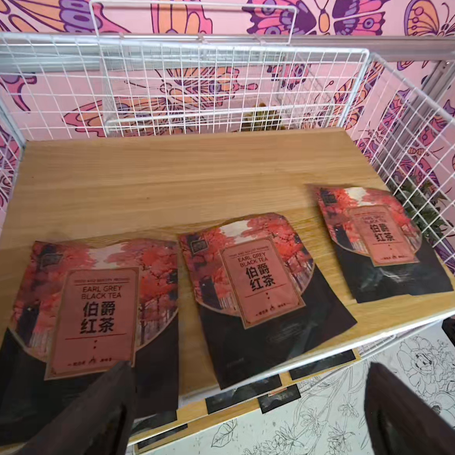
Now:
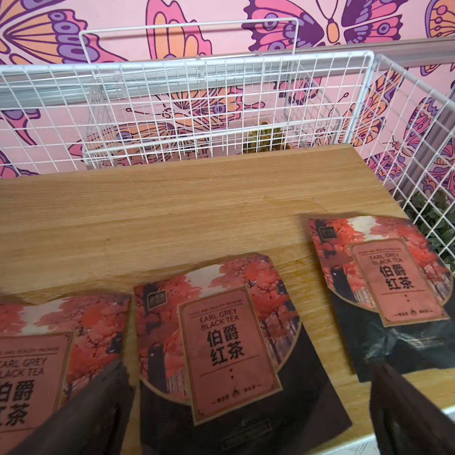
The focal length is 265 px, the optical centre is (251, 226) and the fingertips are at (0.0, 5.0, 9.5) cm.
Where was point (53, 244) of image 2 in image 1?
[100, 200]
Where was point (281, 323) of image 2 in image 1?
[299, 263]
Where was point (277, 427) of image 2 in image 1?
[304, 329]
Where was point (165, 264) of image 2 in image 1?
[201, 219]
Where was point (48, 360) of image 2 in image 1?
[122, 287]
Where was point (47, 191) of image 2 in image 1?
[82, 154]
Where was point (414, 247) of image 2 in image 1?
[394, 212]
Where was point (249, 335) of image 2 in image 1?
[277, 271]
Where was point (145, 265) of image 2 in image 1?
[184, 220]
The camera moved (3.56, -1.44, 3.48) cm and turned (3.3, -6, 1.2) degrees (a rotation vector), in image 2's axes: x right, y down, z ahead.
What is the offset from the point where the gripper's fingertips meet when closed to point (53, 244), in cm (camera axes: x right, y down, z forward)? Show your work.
Match in image 1: (100, 200)
Lens distortion: small
Without the rotation = (100, 200) rotated by (-3.3, 6, -1.2) degrees = (135, 219)
Parallax in x = 135 − 53 = 82 px
Pixels from centre = 135 − 251 = -116 px
Depth = (focal length × move right − pixels from centre × move ahead) / parallax = (265 × 3.56 − (-116) × 3.48) / 82 = (943.4 − (-403.68)) / 82 = 1347.08 / 82 = 16.4 cm
Right of the camera = (x − centre x) × depth / focal length = (53 − 251) × 16.4 / 265 = -12.3 cm
Down from the camera = (y − centre y) × depth / focal length = (244 − 226) × 16.4 / 265 = 1.1 cm
Offset = (right, down, depth) − fingertips = (-12.3, 1.1, 16.4) − (0.0, 5.0, 9.5) = (-12.3, -3.9, 6.9) cm
Would closing now pinch that exact spot? no
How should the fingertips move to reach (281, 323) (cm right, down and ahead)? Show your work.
Match in image 1: (299, 263)
Lens distortion: small
Without the rotation = (299, 263) rotated by (-3.3, 6, -1.2) degrees = (330, 279)
Parallax in x = 330 − 281 = 49 px
Pixels from centre = 330 − 251 = 79 px
Depth = (focal length × move right − pixels from centre × move ahead) / parallax = (265 × 3.56 − 79 × 3.48) / 49 = (943.4 − 274.92) / 49 = 668.48 / 49 = 13.6 cm
Right of the camera ≈ 1.5 cm
Down from the camera ≈ 4.7 cm
Offset = (right, down, depth) − fingertips = (1.5, 4.7, 13.6) − (0.0, 5.0, 9.5) = (1.5, -0.3, 4.1) cm
Would closing now pinch that exact spot? no
